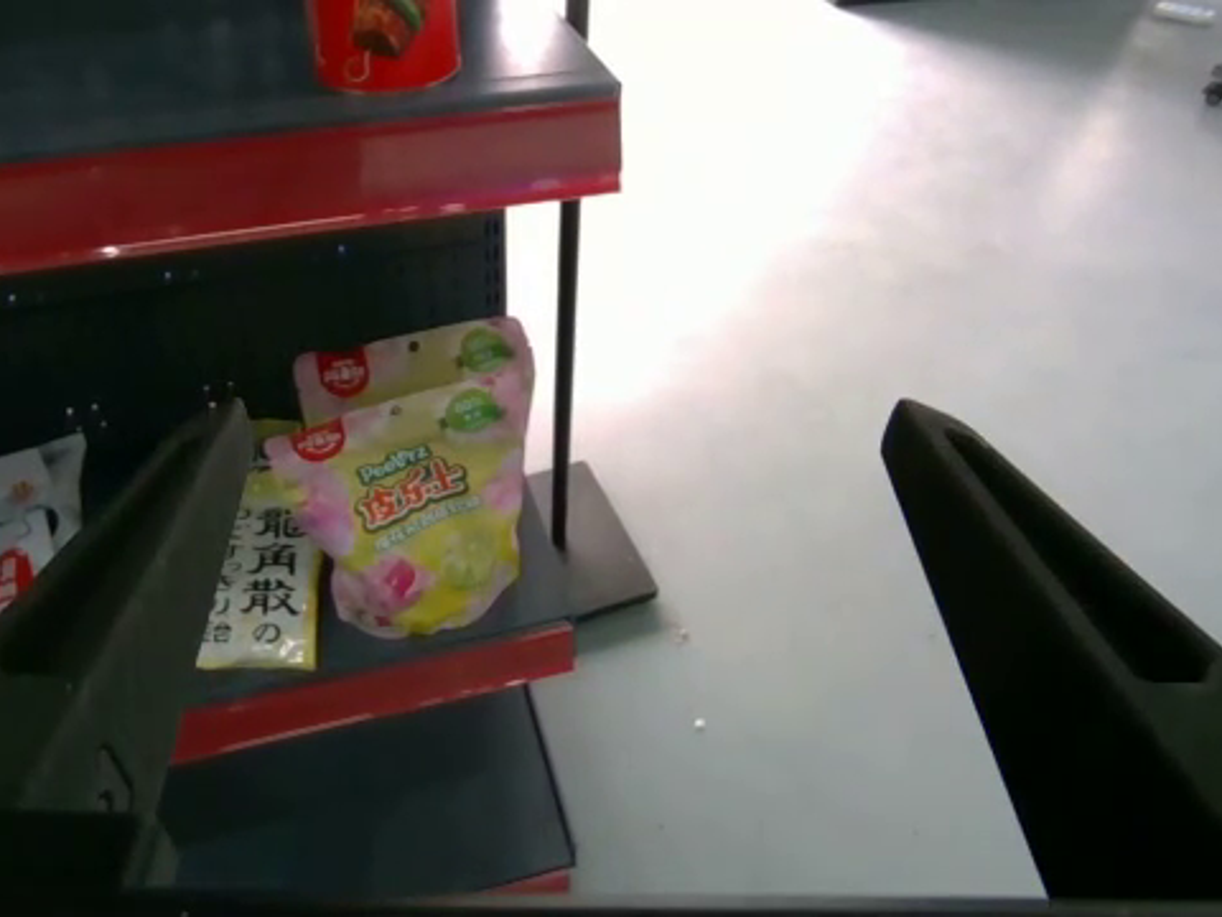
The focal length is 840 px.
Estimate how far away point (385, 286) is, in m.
0.762
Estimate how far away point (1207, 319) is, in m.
1.789
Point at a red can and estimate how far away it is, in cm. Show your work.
Position in the image: (385, 39)
Endpoints: (314, 45), (459, 45)
Size in the image = 459 - 314 = 145 px
True size ≈ 6.1 cm
Depth = focal length · true size / size in the image = 840 · 6.1 / 145 = 35.3 cm
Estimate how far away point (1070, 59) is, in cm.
258.7
